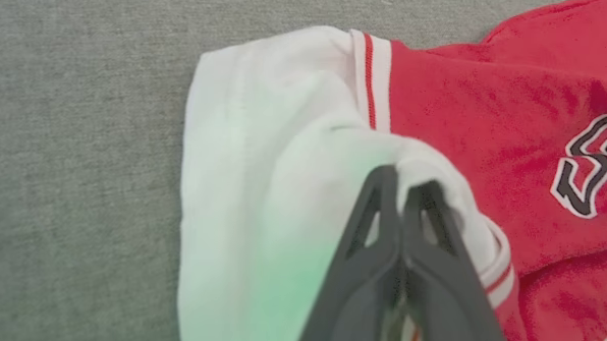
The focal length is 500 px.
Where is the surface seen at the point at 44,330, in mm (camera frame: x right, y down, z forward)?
(-62, 38, 142)

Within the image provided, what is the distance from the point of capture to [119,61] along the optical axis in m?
0.18

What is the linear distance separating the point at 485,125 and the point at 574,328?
0.253ft

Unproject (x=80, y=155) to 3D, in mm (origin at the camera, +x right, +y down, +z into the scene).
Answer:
(-64, -5, 162)

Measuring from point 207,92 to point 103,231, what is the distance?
5.0 cm

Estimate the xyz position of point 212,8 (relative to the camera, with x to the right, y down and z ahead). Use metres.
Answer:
(-0.036, -0.063, 0.199)

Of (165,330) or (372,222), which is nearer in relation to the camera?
(372,222)

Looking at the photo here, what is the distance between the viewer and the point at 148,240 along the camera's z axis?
155mm

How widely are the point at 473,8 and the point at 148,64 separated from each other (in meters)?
0.16

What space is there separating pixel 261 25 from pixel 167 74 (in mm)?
41

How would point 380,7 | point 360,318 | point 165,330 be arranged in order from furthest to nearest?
point 380,7 > point 165,330 > point 360,318

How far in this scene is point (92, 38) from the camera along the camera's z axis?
0.18 meters

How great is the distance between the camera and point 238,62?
174 mm

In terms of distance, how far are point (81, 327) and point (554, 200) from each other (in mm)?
156

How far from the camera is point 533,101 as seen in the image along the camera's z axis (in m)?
0.19

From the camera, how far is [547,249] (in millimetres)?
168

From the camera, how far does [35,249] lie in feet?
0.49

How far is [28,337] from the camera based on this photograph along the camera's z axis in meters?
0.14

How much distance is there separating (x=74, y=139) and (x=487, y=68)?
0.15 meters

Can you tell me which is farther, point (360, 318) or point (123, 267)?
point (123, 267)

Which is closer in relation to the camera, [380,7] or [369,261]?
[369,261]

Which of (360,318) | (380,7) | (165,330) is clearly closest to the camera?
(360,318)

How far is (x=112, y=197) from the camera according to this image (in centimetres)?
15.8
